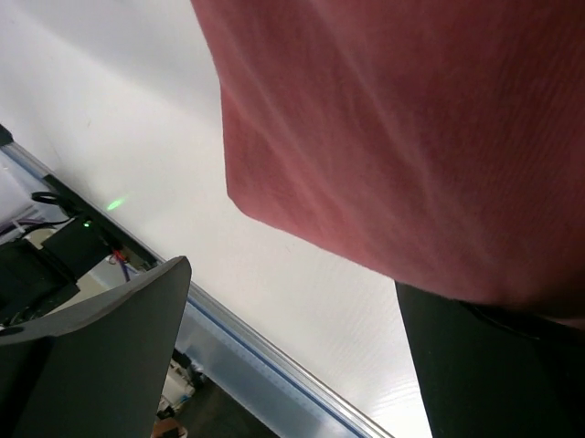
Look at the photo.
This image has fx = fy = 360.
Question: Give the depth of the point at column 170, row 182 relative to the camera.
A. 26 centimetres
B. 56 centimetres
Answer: A. 26 centimetres

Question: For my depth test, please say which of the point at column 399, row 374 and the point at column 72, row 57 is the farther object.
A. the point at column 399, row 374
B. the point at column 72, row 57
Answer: A. the point at column 399, row 374

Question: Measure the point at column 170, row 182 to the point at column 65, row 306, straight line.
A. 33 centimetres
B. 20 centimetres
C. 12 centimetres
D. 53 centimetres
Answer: A. 33 centimetres

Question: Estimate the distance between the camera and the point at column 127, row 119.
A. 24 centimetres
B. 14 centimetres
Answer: A. 24 centimetres

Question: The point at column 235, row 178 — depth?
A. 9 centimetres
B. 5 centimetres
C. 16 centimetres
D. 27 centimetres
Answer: C. 16 centimetres

